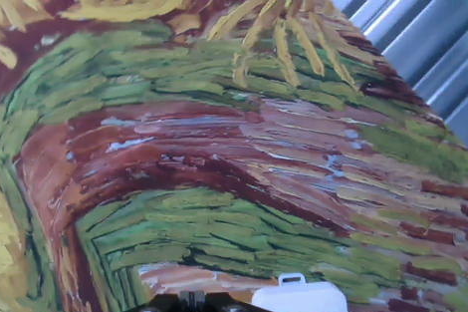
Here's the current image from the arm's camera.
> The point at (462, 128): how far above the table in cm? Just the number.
0.0
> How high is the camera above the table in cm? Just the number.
39.0
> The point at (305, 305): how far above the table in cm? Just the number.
2.9
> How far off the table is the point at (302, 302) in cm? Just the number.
2.9
